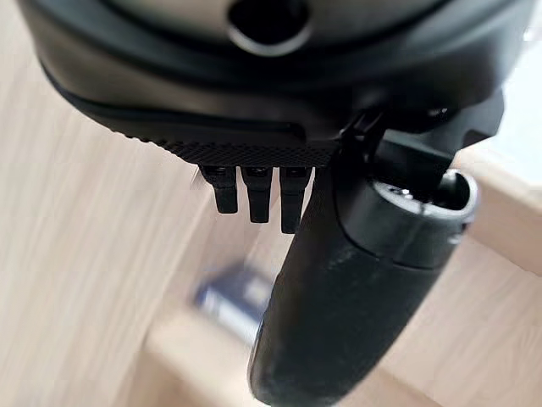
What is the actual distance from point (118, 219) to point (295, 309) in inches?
8.36

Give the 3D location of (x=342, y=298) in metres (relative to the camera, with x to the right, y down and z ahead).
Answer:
(0.018, 0.025, 0.075)

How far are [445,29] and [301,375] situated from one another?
10.5 cm

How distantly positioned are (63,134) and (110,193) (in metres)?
0.057

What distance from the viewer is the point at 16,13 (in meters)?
0.131

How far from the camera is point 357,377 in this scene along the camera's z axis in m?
0.090

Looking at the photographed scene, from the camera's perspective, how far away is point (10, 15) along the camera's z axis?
13.1 cm

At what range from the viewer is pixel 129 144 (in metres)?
0.207

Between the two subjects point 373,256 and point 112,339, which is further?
point 112,339

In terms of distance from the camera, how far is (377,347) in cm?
8.1

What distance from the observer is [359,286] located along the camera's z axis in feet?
0.236

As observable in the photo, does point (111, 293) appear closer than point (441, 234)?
No

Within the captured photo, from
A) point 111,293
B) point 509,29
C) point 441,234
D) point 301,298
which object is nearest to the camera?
point 509,29

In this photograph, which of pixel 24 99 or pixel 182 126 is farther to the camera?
pixel 24 99

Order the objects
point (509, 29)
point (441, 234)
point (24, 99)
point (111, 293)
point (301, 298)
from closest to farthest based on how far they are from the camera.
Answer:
1. point (509, 29)
2. point (441, 234)
3. point (301, 298)
4. point (24, 99)
5. point (111, 293)

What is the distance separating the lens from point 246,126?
63 millimetres

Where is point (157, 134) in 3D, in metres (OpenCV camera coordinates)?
(-0.032, -0.020, 0.066)

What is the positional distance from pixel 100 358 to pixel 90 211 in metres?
0.194

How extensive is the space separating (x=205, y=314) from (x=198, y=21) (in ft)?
1.352

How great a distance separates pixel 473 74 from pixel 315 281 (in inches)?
2.41

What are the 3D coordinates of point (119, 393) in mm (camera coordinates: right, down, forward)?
(-219, 243, 345)

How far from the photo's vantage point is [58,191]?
187 millimetres

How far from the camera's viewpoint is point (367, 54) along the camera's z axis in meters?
0.046
